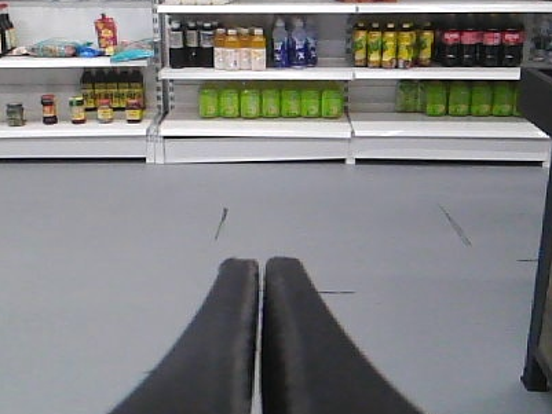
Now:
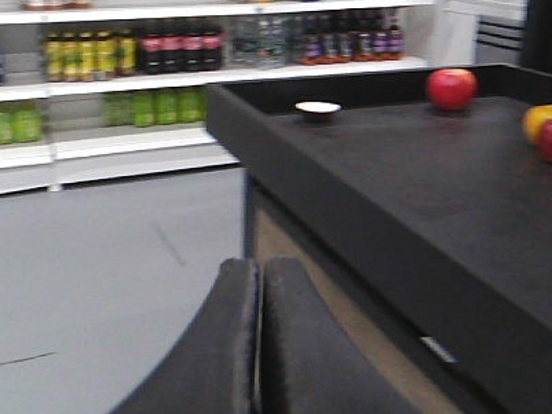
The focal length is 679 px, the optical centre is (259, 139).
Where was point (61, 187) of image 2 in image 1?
[355, 161]
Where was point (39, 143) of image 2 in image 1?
[339, 120]
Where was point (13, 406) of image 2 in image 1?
hidden
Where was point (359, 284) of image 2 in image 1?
out of view
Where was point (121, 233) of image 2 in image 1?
[408, 208]
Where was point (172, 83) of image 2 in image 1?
[468, 75]
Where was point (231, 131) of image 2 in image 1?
out of view
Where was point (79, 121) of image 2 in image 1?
[373, 105]
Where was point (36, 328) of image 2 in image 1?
[335, 271]
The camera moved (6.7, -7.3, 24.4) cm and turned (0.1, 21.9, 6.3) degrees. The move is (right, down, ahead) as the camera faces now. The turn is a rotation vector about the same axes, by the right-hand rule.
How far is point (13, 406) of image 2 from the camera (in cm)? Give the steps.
Match in image 1: hidden, so can't triangulate
Depth by eye ≈ 157.8 cm
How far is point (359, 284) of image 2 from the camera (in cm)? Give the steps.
Match in image 1: out of view, so can't triangulate
Depth by eye ≈ 95.1 cm
